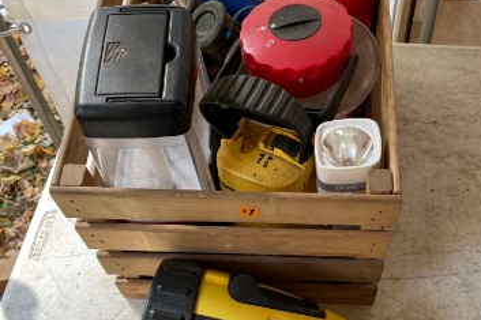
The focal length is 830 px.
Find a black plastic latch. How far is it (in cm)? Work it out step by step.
Pixel: (271, 297)
Opposite edges: (230, 285), (324, 313)
Size in pixels = √((324 − 230)² + (313 − 285)²) = 98 px
Physical size ≈ 8.6 cm
Depth = focal length × physical size / size in pixels = 830 × 8.6 / 98 = 72.8 cm
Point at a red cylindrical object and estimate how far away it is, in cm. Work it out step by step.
Pixel: (297, 42)
Opposite edges: (240, 40), (350, 44)
Size in pixels = √((350 − 240)² + (44 − 40)²) = 110 px
Physical size ≈ 10.0 cm
Depth = focal length × physical size / size in pixels = 830 × 10.0 / 110 = 75.5 cm
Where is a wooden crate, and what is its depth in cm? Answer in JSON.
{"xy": [241, 221], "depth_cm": 71.4}
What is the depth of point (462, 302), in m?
0.84
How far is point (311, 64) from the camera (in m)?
0.74
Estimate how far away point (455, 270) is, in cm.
86.0
